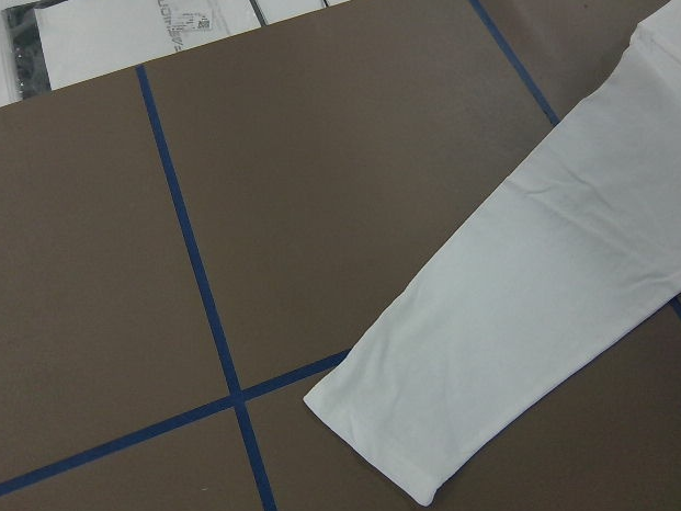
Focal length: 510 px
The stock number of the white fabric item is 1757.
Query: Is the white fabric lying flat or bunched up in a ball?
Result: Lying flat
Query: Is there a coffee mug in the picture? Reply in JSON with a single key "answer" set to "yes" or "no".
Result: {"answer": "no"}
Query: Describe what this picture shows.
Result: A long piece of white fabric lies across a brown surface marked with crossing blue lines, with some white items, one with a printed label, at the top left edge.
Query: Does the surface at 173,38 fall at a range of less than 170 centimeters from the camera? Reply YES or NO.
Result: YES
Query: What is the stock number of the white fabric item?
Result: 1757
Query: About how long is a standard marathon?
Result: A standard marathon is about 42.2 kilometres long.
